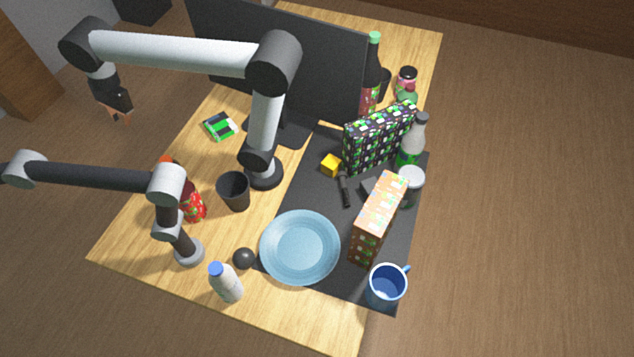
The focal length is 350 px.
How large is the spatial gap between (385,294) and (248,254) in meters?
0.343

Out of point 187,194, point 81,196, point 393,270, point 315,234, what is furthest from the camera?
point 81,196

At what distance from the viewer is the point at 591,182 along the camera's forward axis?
2038 mm

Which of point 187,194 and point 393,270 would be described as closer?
point 393,270

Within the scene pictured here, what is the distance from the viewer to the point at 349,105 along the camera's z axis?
949 mm

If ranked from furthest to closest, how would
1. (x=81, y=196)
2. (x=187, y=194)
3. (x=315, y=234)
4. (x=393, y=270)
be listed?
(x=81, y=196), (x=315, y=234), (x=187, y=194), (x=393, y=270)

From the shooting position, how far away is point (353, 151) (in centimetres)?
93.4

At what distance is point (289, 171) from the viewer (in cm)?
104.8

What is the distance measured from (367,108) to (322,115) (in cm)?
15.9

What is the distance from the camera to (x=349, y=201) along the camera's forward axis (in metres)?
0.964

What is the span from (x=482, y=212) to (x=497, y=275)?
1.163 feet

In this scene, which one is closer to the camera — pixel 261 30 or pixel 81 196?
pixel 261 30

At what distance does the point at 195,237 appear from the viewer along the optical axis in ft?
3.056

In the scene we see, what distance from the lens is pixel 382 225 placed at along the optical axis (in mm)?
723

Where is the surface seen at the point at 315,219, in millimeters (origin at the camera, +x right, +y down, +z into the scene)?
(-5, 111, 943)

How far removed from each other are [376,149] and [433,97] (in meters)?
1.647

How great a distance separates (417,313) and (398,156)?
38.55 inches

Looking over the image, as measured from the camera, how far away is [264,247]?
898 millimetres

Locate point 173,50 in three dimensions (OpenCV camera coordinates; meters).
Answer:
(-0.291, -0.259, 0.714)

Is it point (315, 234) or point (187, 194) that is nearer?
point (187, 194)

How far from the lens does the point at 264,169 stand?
0.922 metres

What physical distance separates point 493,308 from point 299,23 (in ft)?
5.067

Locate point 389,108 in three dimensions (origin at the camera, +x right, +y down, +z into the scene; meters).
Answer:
(0.196, -0.189, 0.954)
